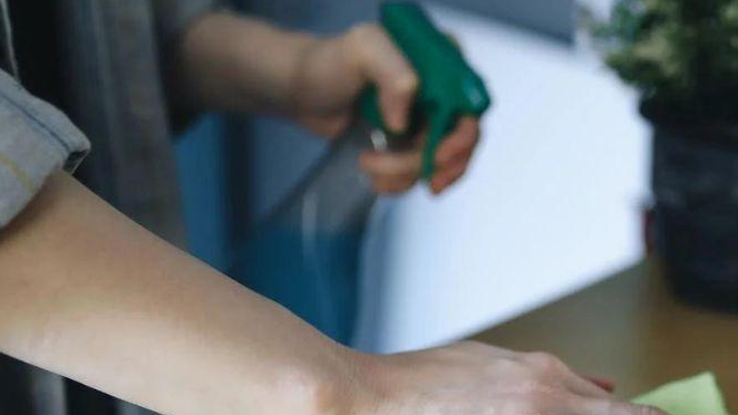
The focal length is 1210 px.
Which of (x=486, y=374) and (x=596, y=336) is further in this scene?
(x=596, y=336)

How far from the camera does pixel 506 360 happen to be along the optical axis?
2.19 feet

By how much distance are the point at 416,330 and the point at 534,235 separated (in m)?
0.31

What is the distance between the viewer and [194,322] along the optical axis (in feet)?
1.84

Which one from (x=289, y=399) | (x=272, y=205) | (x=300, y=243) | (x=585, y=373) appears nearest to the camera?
(x=289, y=399)

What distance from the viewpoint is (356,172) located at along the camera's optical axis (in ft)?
5.04

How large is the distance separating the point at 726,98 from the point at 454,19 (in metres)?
1.10

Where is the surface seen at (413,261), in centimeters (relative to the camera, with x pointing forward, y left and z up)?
(213, -8, -10)

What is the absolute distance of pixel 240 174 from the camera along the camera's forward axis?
2347 mm

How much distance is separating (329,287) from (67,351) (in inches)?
50.0

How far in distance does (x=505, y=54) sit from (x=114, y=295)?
146 centimetres

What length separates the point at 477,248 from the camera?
2053mm

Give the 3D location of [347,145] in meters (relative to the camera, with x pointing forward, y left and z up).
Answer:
(1.34, 0.02, 0.07)

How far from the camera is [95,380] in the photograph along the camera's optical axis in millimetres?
561

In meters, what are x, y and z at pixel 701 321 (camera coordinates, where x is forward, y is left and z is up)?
(0.98, -0.27, -0.09)

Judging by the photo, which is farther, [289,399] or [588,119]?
[588,119]

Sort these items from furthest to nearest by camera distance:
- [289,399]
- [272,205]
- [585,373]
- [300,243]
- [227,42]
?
[272,205] > [300,243] > [227,42] > [585,373] > [289,399]

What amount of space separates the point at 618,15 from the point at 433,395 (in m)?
0.50

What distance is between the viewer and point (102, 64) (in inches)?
36.4

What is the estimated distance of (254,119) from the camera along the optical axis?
2.29 meters

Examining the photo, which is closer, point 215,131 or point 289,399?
point 289,399

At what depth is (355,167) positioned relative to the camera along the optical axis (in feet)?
4.91

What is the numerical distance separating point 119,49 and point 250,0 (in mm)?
1369
